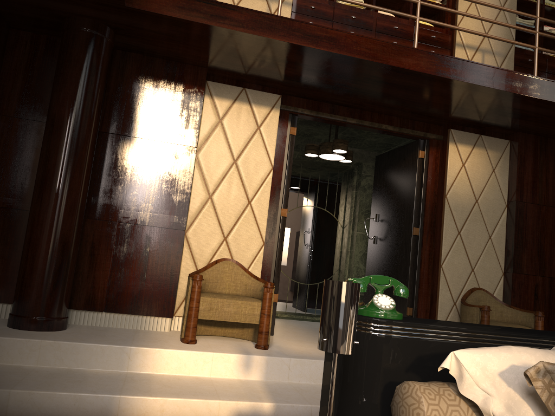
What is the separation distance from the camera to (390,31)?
4136 mm

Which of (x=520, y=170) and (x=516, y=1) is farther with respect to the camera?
(x=516, y=1)

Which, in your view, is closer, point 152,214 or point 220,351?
point 220,351

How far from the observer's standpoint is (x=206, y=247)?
3.51 meters

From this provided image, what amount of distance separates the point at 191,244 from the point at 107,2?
5.42 ft

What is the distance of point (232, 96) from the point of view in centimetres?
368

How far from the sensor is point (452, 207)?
4.03m

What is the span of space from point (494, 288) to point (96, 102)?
342 cm

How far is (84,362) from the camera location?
8.41 feet

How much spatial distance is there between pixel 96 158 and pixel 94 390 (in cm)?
167

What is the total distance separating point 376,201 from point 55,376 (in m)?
3.32

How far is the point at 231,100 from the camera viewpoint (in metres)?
3.67

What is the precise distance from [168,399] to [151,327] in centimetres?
115

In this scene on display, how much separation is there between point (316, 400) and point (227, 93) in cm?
229

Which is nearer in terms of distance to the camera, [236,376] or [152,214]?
[236,376]

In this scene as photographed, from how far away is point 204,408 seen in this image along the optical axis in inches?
88.4

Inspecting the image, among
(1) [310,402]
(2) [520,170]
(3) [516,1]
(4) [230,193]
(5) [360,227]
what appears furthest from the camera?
(5) [360,227]

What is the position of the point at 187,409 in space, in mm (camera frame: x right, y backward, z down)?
(-418, -2226, 932)

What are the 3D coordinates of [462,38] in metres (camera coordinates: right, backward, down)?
(1.63, -4.23, -1.50)

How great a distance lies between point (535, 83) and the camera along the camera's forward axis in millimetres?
3455

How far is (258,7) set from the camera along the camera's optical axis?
3.81 metres

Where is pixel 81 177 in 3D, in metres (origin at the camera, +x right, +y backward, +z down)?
(-1.21, -2.96, -0.19)

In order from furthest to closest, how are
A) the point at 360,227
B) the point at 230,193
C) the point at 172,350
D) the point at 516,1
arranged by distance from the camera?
the point at 360,227 → the point at 516,1 → the point at 230,193 → the point at 172,350
